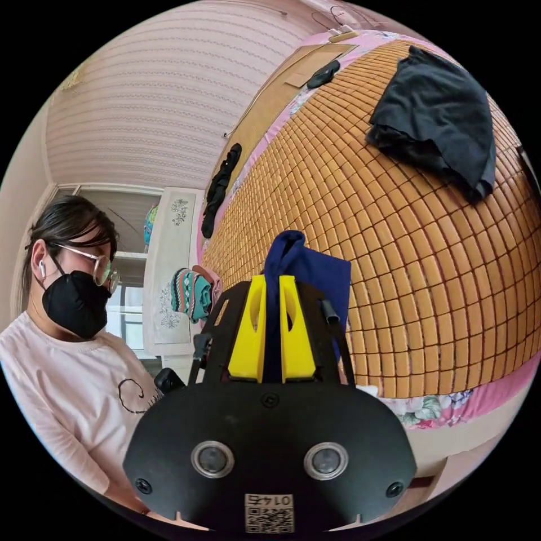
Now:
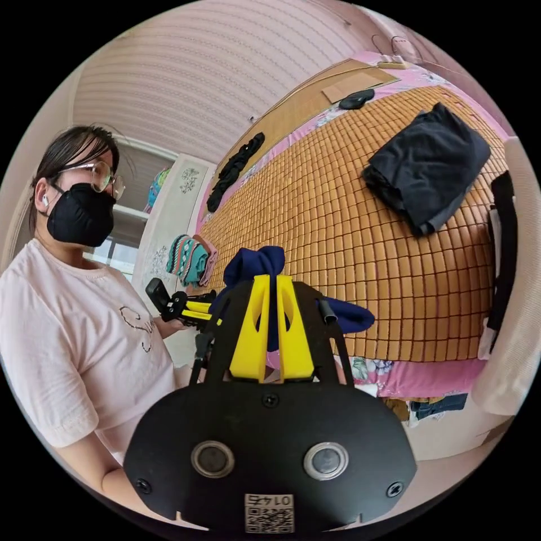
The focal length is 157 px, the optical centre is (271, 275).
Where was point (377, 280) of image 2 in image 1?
[444, 282]
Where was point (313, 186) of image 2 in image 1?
[309, 174]
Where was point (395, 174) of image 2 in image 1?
[414, 126]
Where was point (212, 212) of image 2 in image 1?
[209, 238]
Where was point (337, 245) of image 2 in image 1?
[370, 241]
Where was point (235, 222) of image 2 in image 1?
[231, 243]
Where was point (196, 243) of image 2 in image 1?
[196, 275]
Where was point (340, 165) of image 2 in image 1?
[334, 141]
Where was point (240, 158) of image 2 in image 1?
[222, 175]
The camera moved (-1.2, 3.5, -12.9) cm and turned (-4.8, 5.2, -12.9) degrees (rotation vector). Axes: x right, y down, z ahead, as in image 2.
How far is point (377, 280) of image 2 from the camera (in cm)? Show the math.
In image 1: (444, 282)
Lens distortion: too large to triangulate
Estimated depth ≈ 28.0 cm
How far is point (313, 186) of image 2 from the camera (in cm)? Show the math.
In image 1: (309, 174)
Lens distortion: too large to triangulate
Estimated depth ≈ 45.1 cm
